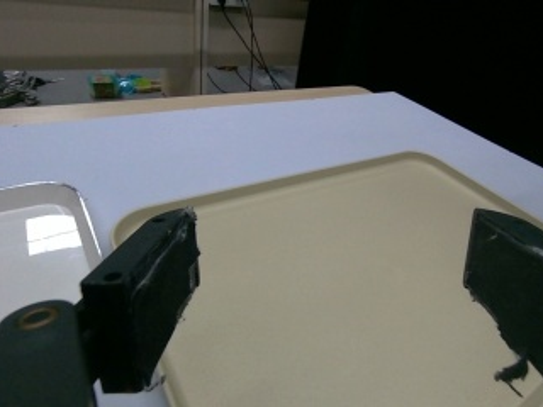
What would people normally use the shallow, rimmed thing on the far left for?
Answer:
It's a tray, normally used for holding or carrying things such as food or small items.
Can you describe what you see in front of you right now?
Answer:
I see two empty trays on a pale table, a beige one between my dark gripper fingers and a shiny whitish one at the left. Behind the table there are some cables, a few colourful items on a grey surface, and a large black area at the upper right.
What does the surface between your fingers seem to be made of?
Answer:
It looks like it's made of smooth, matte plastic.
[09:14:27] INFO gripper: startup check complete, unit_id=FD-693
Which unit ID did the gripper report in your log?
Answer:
FD-693
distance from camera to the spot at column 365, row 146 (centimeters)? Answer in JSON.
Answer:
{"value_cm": 48.2}
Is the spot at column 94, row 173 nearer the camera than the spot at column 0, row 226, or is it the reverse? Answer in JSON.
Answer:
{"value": "spot at column 0, row 226"}
